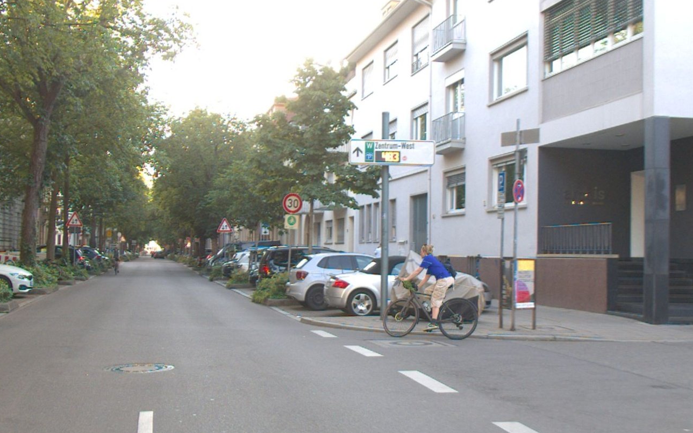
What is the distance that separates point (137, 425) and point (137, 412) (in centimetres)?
64

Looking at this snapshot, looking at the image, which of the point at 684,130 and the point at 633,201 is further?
the point at 633,201

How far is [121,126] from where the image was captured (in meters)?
34.9

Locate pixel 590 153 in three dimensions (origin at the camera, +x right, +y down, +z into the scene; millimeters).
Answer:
(6498, -1603, 23482)

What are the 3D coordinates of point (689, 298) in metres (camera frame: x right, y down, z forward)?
(7.80, 1.78, 20.03)

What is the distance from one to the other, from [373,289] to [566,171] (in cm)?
677

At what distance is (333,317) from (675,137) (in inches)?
357

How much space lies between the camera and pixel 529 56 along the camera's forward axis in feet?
79.7

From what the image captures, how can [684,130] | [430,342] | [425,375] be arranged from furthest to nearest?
[684,130] > [430,342] > [425,375]

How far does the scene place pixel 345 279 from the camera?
2009 centimetres

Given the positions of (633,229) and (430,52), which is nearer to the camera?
(633,229)

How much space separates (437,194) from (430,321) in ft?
53.7

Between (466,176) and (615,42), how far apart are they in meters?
8.96

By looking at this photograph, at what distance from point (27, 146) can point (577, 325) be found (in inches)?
1013

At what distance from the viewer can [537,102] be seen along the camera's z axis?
76.8 ft

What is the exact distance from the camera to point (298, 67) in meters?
25.4

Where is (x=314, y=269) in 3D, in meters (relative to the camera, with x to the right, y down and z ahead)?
(-0.83, 1.30, 22.46)

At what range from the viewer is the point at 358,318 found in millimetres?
19020

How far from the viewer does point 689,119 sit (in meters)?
18.1

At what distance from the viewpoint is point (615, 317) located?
19.1 m

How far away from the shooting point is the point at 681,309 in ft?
59.9

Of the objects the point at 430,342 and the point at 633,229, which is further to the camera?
the point at 633,229

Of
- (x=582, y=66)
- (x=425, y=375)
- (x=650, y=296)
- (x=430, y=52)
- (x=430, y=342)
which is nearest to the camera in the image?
(x=425, y=375)
